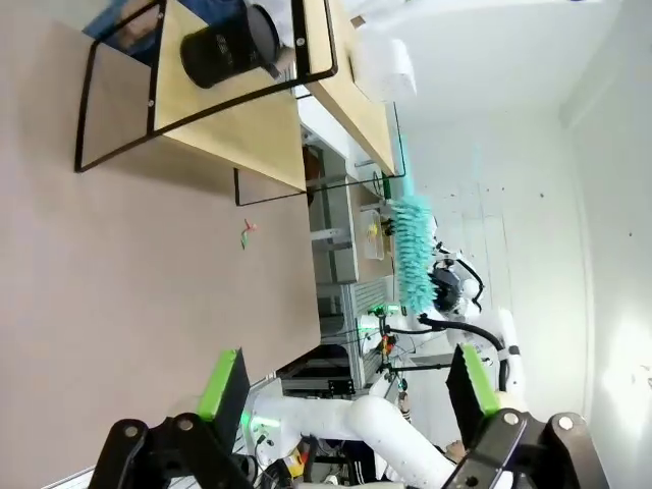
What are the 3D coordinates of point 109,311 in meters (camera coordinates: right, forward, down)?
(-0.296, 0.437, 0.083)

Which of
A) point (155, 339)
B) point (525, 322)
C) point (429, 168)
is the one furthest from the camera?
point (429, 168)

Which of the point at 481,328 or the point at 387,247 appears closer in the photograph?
the point at 481,328

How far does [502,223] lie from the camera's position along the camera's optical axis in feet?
11.126

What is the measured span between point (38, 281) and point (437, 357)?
8.320 feet

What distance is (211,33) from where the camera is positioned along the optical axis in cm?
37.8

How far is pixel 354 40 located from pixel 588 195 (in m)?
3.315

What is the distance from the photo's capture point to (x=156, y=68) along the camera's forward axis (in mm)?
351

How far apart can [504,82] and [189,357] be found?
3.046 meters

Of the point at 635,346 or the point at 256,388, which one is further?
the point at 635,346

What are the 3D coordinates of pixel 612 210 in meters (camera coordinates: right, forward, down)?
(2.285, 2.328, -0.318)

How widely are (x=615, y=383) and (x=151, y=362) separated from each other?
344.2cm

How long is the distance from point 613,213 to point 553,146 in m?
1.070

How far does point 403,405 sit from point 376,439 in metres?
2.174

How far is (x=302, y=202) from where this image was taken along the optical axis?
111.4 centimetres

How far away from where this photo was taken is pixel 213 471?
0.263 ft

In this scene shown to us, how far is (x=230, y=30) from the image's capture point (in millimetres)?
369

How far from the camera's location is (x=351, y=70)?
443 mm

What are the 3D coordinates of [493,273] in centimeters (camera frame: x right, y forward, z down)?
(165.9, 344.5, 23.6)

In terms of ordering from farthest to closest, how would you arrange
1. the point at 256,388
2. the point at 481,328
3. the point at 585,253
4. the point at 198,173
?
the point at 585,253, the point at 256,388, the point at 481,328, the point at 198,173

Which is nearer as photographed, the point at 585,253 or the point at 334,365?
the point at 334,365

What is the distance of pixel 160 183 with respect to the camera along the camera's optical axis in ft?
1.841

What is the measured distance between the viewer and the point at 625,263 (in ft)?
7.231
